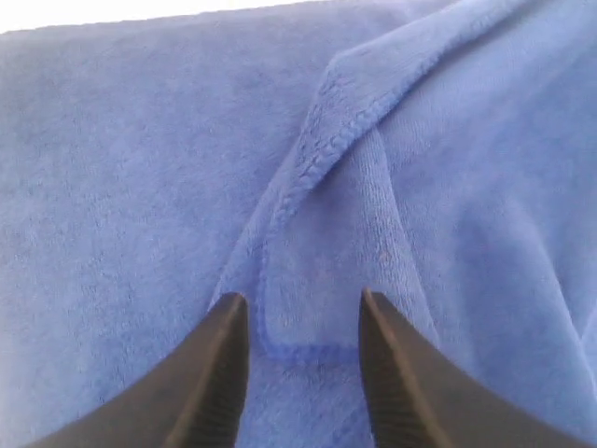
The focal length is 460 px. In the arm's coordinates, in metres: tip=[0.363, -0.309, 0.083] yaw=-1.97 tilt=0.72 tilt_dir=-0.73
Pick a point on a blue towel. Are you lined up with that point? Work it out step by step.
Blue towel: at (361, 112)
Spot straight below the gripper: (266, 332)
Gap right in the picture ≈ 0.029 m
Gap up in the picture ≈ 0.080 m
Picture right, in the arm's axes = (cos(yaw), sin(yaw)) = (cos(-1.97), sin(-1.97)) = (-0.389, -0.921)
Picture up, in the arm's axes = (-sin(yaw), cos(yaw)) = (0.921, -0.389)
Move = gap right · picture right + gap up · picture up = 0.029 · (-0.389, -0.921) + 0.080 · (0.921, -0.389) = (0.062, -0.058) m
Goal = tip + move = (0.363, -0.309) + (0.062, -0.058) = (0.425, -0.367) m
Length of the move = √(0.062² + (-0.058)²) = 0.085 m
Lined up (within 0.02 m)? 0.085 ≥ 0.02, so no
